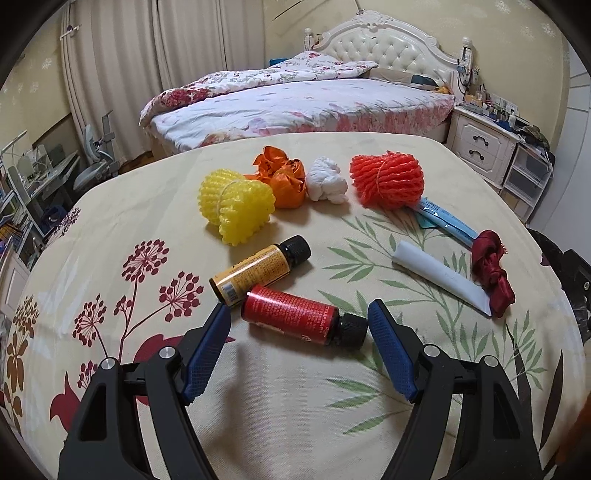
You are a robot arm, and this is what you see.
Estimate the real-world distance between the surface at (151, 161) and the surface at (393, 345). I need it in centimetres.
268.7 centimetres.
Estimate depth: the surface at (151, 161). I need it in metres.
1.962 metres.
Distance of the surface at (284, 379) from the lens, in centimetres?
11.2 centimetres.
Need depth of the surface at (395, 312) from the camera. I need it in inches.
5.2 inches.
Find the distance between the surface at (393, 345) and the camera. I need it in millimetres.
83 millimetres.
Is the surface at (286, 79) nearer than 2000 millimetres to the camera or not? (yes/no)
Yes.
